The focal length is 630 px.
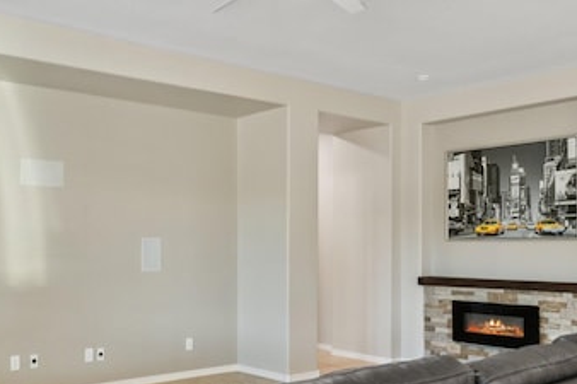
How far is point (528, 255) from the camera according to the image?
6667mm

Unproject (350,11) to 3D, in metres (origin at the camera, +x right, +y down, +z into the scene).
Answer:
(0.34, -1.04, 3.87)

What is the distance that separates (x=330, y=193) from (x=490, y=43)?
9.65ft

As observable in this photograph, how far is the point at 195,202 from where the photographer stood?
250 inches

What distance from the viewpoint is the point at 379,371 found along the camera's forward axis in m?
1.84

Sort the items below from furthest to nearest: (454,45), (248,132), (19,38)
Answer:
(248,132) > (454,45) > (19,38)

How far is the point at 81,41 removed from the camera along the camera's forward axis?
187 inches

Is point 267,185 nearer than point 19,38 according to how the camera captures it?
No

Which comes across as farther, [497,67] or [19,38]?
[497,67]

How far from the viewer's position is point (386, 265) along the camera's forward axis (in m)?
7.32

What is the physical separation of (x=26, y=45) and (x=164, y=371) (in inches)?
129

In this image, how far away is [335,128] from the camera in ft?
24.7

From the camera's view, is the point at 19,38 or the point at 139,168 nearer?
the point at 19,38

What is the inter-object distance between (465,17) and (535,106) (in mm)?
2091

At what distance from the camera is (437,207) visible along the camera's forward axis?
290 inches

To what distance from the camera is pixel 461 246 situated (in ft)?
23.4

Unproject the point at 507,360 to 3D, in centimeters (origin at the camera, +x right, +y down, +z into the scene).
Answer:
(72, 57, 220)

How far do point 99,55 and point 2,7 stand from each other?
0.83m

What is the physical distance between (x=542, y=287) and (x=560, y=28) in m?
2.36

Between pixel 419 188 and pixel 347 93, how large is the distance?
54.7 inches

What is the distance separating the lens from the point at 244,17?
4.72m

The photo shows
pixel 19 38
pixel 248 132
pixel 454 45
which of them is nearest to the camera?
pixel 19 38

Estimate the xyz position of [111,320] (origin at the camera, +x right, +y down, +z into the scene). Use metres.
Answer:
(-1.62, 1.18, 5.61)
